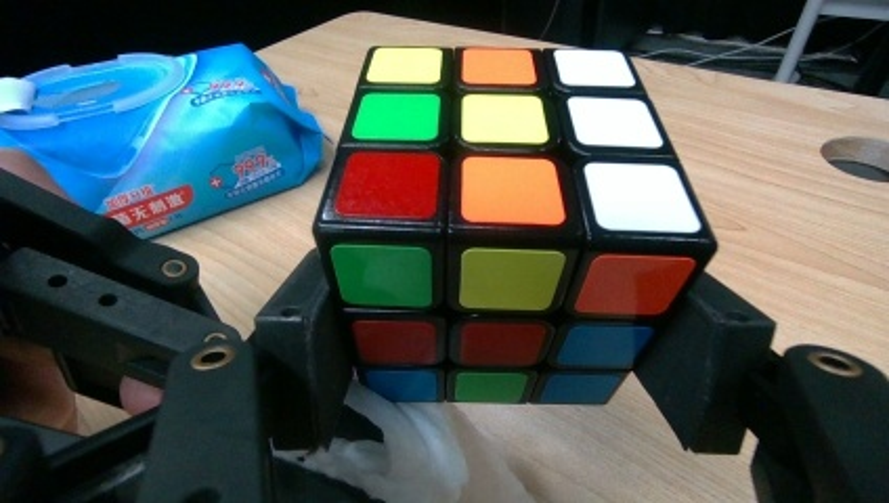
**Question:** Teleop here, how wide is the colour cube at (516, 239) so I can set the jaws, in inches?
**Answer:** Looks like 2.2 in.

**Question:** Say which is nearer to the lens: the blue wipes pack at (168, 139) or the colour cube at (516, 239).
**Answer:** Should be the colour cube.

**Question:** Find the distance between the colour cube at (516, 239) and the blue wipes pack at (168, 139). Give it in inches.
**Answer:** I get 10.1 in.

